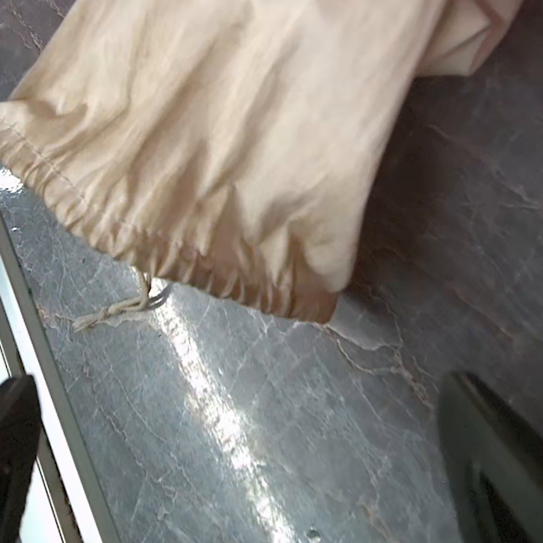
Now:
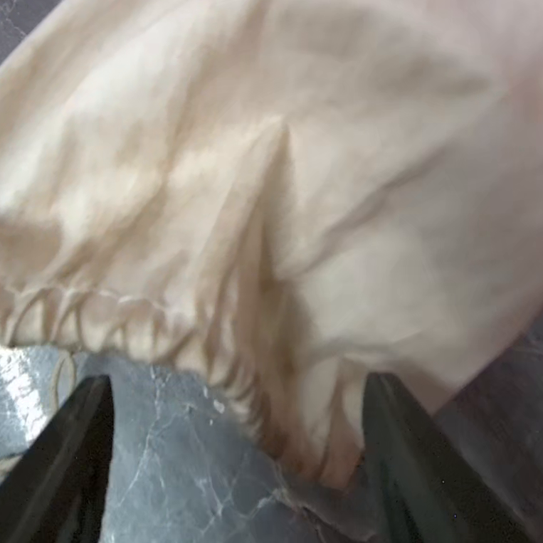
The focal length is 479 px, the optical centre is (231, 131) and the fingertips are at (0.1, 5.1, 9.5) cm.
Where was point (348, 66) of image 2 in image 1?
out of view
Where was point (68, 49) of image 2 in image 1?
[103, 6]
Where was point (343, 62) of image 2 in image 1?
out of view
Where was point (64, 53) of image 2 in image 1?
[101, 8]
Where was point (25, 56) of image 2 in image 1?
[75, 10]
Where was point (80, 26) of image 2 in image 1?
out of view
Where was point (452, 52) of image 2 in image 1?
out of view
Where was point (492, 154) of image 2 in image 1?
[328, 22]
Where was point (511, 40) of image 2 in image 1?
out of view
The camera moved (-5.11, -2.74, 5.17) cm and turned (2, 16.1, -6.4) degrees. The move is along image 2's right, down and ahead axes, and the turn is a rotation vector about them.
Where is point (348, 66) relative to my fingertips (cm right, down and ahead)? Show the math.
In image 1: out of view, so can't triangulate
Depth ≈ 8.6 cm
Right of the camera = (x − centre x) × depth ÷ focal length = (348 − 231) × 8.6 ÷ 479 = 2.1 cm
Down from the camera = (y − centre y) × depth ÷ focal length = (66 − 131) × 8.6 ÷ 479 = -1.2 cm
Offset = (right, down, depth) − fingertips = (2.1, -1.2, 8.6) − (0.1, 5.1, 9.5) = (2.0, -6.3, -0.9) cm
Between the fingers? no
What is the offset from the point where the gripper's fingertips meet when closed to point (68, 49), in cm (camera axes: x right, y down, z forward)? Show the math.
In image 1: (103, 6)
Lens distortion: small
With the camera's turn undone = (103, 6) rotated by (-2, -16.1, 6.4) degrees = (-39, -13)
Disparity in x = -39 − 68 = -107 px
Pixels from centre = -39 − 231 = -270 px
Depth = (focal length × move right − pixels from centre × move ahead) ÷ disparity = (479 × (-5.11) − (-270) × 5.17) ÷ (-107) = (-2447.69 − (-1395.9)) ÷ (-107) = -1051.79 ÷ (-107) = 9.8 cm
Right of the camera = (x − centre x) × depth ÷ focal length = (68 − 231) × 9.8 ÷ 479 = -3.3 cm
Down from the camera = (y − centre y) × depth ÷ focal length = (49 − 131) × 9.8 ÷ 479 = -1.7 cm
Offset = (right, down, depth) − fingertips = (-3.3, -1.7, 9.8) − (0.1, 5.1, 9.5) = (-3.4, -6.8, 0.3) cm
Between the fingers? no
